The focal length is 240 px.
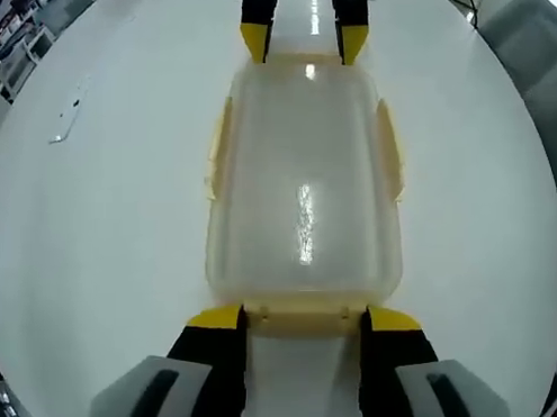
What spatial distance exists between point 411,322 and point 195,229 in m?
0.129

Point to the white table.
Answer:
(95, 245)

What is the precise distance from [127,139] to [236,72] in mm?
113

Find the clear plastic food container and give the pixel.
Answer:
(304, 189)

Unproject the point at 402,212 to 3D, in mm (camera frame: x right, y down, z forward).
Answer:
(77, 3, 135)

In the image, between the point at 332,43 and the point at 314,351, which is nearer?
the point at 314,351

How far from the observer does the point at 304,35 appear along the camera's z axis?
0.194 metres

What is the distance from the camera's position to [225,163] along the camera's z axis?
0.455 ft

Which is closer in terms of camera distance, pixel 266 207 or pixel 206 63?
pixel 266 207

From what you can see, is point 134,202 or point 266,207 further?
point 134,202

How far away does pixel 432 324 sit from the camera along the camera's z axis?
4.43 inches

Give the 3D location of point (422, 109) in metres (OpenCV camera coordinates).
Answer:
(0.117, -0.081, 0.157)

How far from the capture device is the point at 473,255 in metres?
0.121

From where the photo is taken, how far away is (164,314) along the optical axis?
5.12 inches

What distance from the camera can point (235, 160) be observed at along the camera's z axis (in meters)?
0.139

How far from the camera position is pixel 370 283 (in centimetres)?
11.5

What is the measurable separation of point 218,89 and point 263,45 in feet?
0.174

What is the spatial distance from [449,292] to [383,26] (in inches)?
11.06

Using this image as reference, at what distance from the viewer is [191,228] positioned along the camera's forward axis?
0.144m
